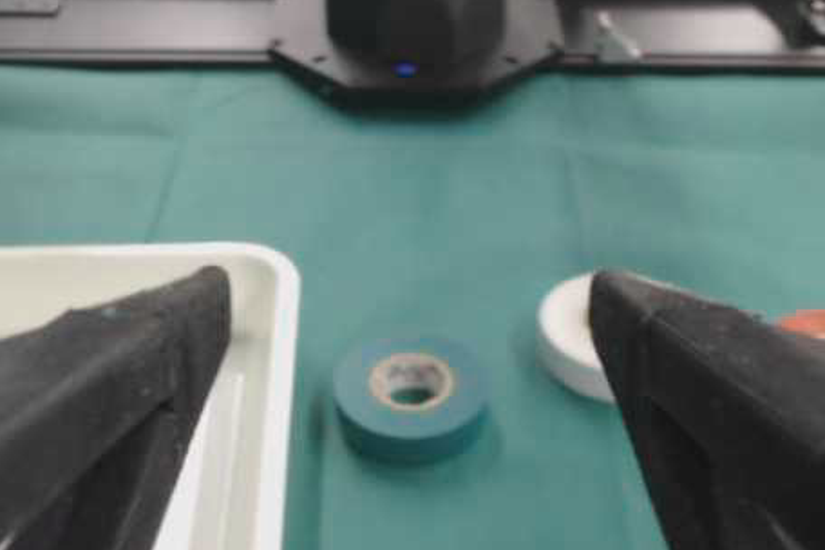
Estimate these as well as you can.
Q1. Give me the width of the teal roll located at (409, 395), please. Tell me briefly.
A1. 0.07 meters or so.

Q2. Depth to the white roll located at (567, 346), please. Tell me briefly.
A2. 0.54 meters or so.

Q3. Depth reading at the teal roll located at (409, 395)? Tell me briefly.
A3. Approximately 0.54 meters.

